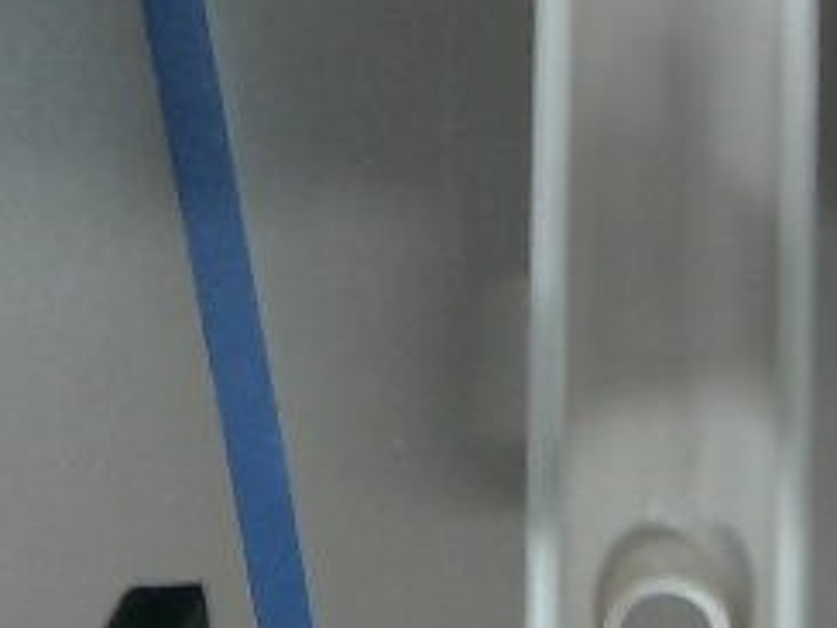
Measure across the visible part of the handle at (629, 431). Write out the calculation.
Actual size ~ 3.0 cm
Opposite edges: (532, 429), (806, 437)
Apparent size = sqrt((806 - 532)**2 + (437 - 429)**2) = 274 px
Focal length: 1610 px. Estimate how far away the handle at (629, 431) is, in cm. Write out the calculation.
Distance from the camera = focal length * actual size / apparent size = 1610 * 3.0 / 274 = 17.6 cm
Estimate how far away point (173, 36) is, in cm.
24.5
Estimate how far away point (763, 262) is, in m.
0.172
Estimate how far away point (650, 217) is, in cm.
17.5
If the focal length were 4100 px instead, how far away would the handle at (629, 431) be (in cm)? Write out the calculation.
Distance from the camera = focal length * actual size / apparent size = 4100 * 3.0 / 274 = 44.9 cm
